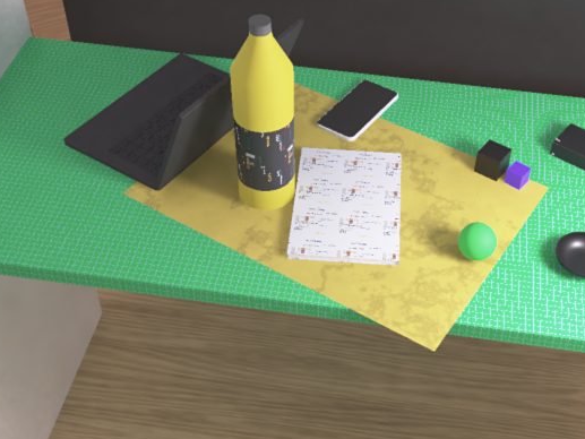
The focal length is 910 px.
Operator: Looking at this photo, is the ball located at (478, 241) or the laptop located at (153, 114) farther from where the picture was taken? Tell me briefly.
Robot: Looks like the laptop.
Operator: Find the distance between point (59, 97) and the camera. Answer in m. Answer in a sentence.
Robot: That's 1.61 m.
Operator: Distance of point (560, 141) from the lens? Answer in m. Answer in a sentence.
Robot: Its depth is about 1.47 m.
Operator: What's the z-distance of point (465, 68) from the camera? Answer in m. Answer in a sentence.
Robot: It's 1.84 m away.
Operator: In three-dimensional space, how far apart are the laptop located at (153, 114) and the ball located at (478, 241)? Answer in m. Tell me briefly.
Robot: About 0.61 m apart.
Operator: depth from camera for point (555, 361)
Answer in m. Answer in a sentence.
Robot: I'd say 2.21 m.
Operator: How much distance separates the camera from point (300, 95)? Answer in m. Tell me briefly.
Robot: 1.61 m.
